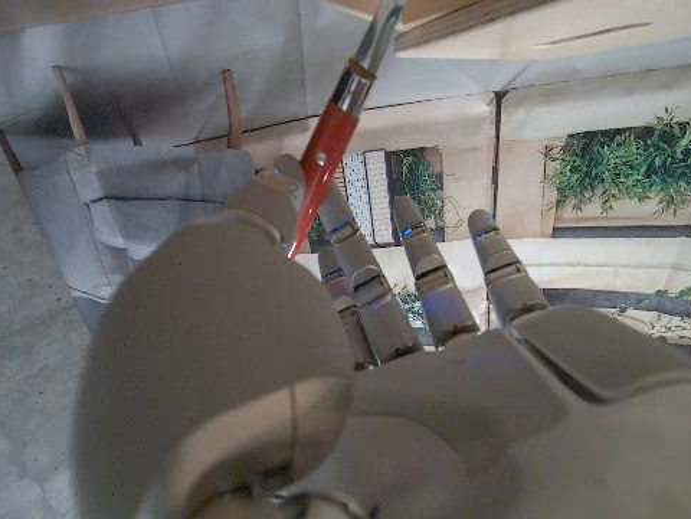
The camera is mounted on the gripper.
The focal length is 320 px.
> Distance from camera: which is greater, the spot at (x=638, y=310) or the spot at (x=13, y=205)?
The spot at (x=13, y=205).
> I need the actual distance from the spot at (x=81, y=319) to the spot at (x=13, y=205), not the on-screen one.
10.8 inches.
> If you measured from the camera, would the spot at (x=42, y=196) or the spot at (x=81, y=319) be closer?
The spot at (x=42, y=196).
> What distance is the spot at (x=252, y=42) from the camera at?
18.4 inches.
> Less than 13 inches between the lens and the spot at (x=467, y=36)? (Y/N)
Y.
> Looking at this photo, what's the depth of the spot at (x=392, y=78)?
16.3 inches.
